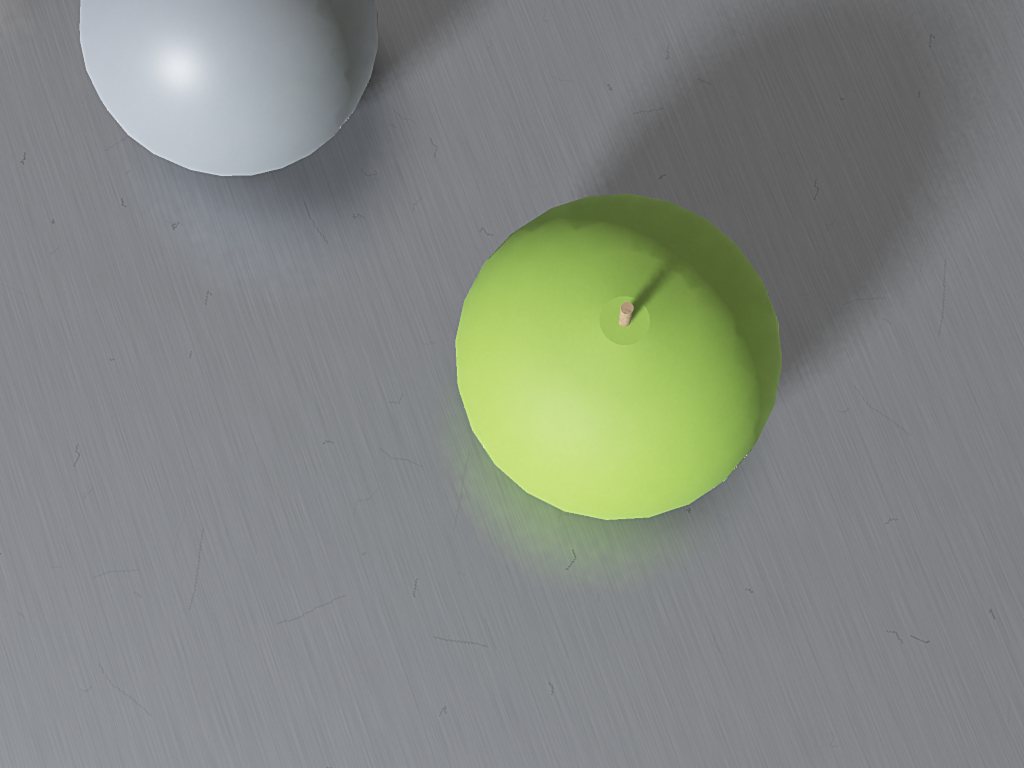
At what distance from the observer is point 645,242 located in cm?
37.8

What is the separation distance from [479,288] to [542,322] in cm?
2.3

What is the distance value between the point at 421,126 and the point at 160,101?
0.075 metres

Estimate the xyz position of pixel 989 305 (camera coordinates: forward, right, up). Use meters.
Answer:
(0.438, 0.113, 0.019)

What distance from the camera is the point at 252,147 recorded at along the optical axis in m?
0.404

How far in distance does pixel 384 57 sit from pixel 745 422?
137 millimetres

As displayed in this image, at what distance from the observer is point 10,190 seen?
44.6 cm

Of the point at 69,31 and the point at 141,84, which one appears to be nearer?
the point at 141,84

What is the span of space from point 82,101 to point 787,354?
0.594 ft

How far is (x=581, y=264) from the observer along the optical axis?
1.232ft

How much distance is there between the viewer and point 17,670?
1.386ft

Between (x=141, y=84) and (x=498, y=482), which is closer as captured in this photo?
(x=141, y=84)

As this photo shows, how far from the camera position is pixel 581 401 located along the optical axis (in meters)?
0.371

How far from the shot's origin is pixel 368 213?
44.4 cm

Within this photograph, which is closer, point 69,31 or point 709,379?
point 709,379

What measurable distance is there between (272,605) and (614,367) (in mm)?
108

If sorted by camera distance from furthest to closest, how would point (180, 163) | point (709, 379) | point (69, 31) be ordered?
point (69, 31), point (180, 163), point (709, 379)

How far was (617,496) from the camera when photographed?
383mm

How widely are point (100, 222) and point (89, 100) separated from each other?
3.1 cm

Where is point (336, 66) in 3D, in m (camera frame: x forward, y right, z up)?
(0.401, -0.038, 0.069)

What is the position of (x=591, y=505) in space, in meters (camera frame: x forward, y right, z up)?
(0.389, 0.017, -0.025)

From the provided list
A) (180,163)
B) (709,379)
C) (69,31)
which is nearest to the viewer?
(709,379)

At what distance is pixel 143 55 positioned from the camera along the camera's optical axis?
391 millimetres
